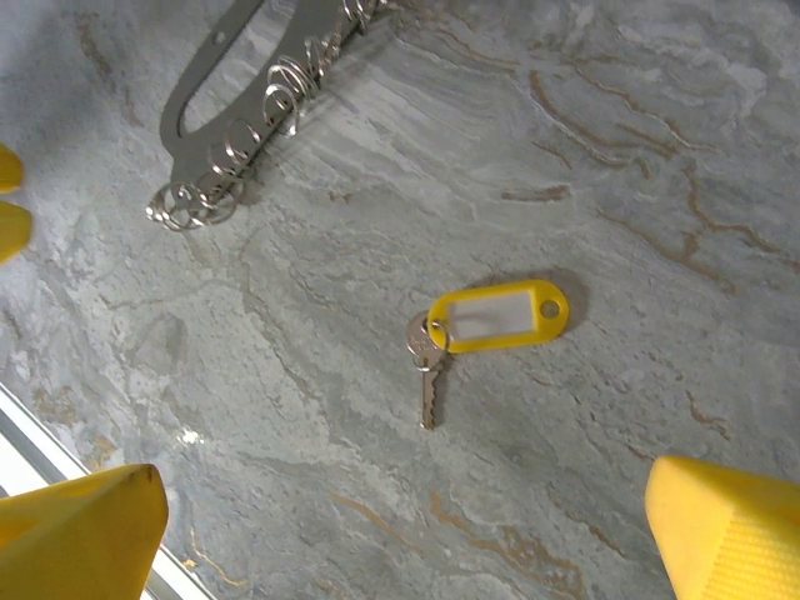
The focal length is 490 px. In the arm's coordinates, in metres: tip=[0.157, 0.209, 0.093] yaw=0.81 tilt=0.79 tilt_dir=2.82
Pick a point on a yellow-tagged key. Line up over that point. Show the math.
Yellow-tagged key: at (520, 313)
Spot straight below the gripper: (499, 460)
Gap right in the picture ≈ 0.012 m
Gap up in the picture ≈ 0.049 m
Picture right, in the arm's axes = (cos(yaw), sin(yaw)) = (cos(0.81), sin(0.81)) = (0.689, 0.724)
Picture up, in the arm's axes = (-sin(yaw), cos(yaw)) = (-0.724, 0.689)
Move = gap right × picture right + gap up × picture up = 0.012 × (0.689, 0.724) + 0.049 × (-0.724, 0.689) = (-0.027, 0.042) m
Goal = tip + move = (0.157, 0.209) + (-0.027, 0.042) = (0.130, 0.251) m
Distance to move = √((-0.027)² + 0.042²) = 0.050 m
Lined up before the move (within 0.02 m)? 0.050 ≥ 0.02, so no
